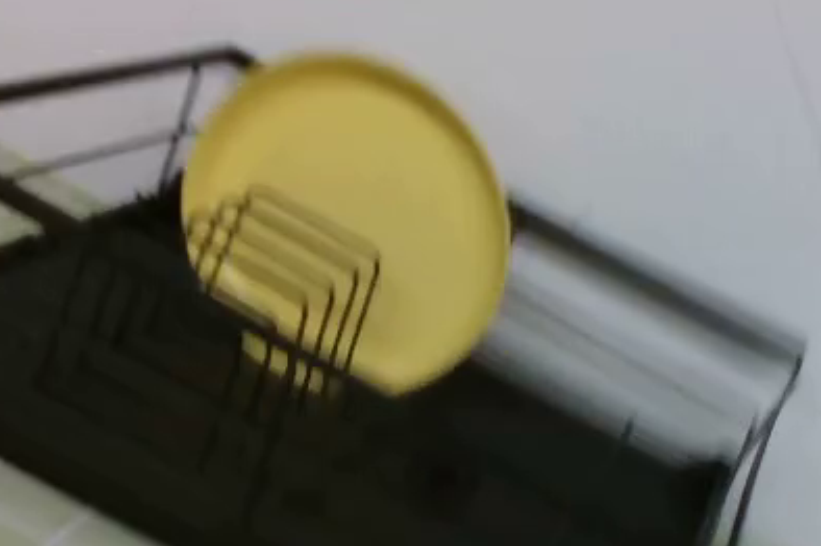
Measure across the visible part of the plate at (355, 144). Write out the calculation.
Physical span ~ 17.4 cm
Edges: (213, 116), (496, 304)
Span in the image = sqrt((496 - 213)**2 + (304 - 116)**2) = 340 px
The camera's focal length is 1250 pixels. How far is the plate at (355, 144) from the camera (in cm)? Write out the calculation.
Depth = focal length * physical span / span in the image = 1250 * 17.4 / 340 = 64.0 cm
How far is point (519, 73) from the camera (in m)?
0.70
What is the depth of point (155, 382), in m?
0.58
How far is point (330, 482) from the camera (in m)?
0.57
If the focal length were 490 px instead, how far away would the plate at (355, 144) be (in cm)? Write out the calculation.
Depth = focal length * physical span / span in the image = 490 * 17.4 / 340 = 25.1 cm
